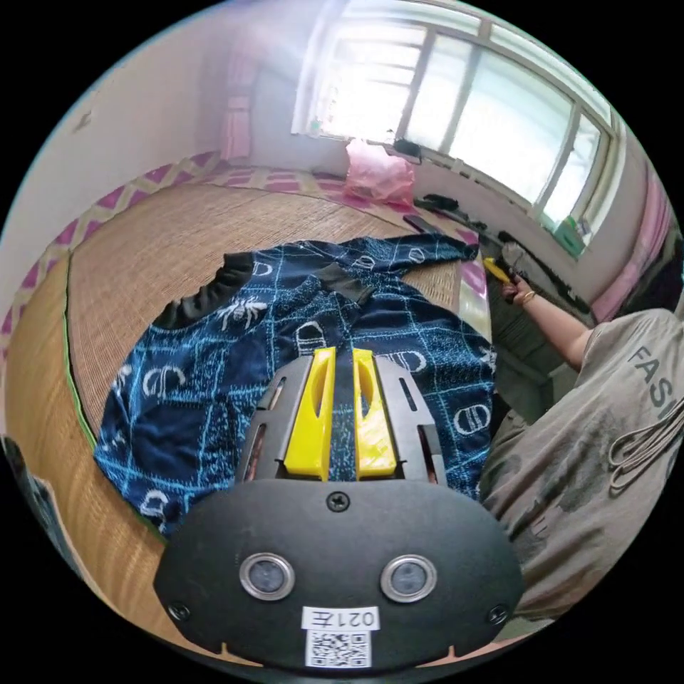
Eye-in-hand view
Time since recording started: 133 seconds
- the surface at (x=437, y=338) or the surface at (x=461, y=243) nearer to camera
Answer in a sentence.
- Between the surface at (x=437, y=338) and the surface at (x=461, y=243), the one closer to the camera is the surface at (x=437, y=338).
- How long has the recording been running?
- 133 seconds
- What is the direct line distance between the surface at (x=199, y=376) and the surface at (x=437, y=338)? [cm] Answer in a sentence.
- distance from the surface at (x=199, y=376) to the surface at (x=437, y=338) is roughly 44.2cm
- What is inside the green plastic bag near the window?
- The plastic bag near the window is pink, not green, and its contents can't be made out.
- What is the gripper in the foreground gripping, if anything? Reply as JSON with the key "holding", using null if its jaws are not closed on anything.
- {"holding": null}
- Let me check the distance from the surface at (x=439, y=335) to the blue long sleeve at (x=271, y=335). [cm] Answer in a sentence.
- As the crow flies, the surface at (x=439, y=335) to the blue long sleeve at (x=271, y=335) is 33.1cm.
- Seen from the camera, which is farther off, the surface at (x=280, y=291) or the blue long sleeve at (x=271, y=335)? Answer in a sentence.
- Depth comparison of the surface at (x=280, y=291) and the blue long sleeve at (x=271, y=335): the farther is the surface at (x=280, y=291).
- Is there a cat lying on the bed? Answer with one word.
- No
